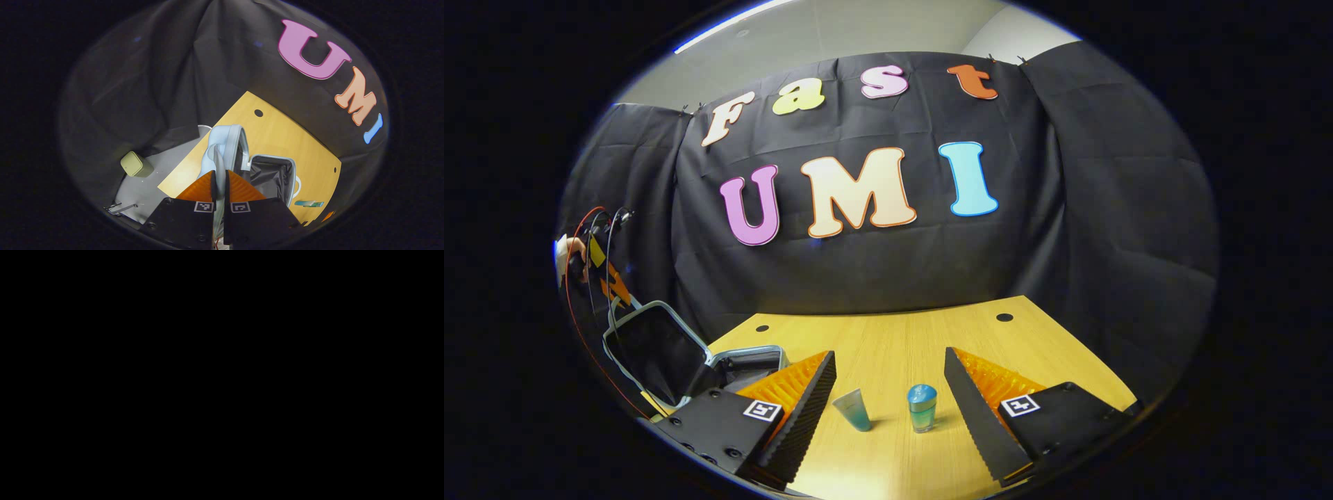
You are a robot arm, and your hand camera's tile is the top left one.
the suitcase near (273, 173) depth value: 396 mm
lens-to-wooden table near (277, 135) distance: 528 mm
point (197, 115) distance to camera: 1040 mm
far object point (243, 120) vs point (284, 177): Point (243, 120)
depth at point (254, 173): 390 mm
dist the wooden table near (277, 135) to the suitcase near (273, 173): 229 mm
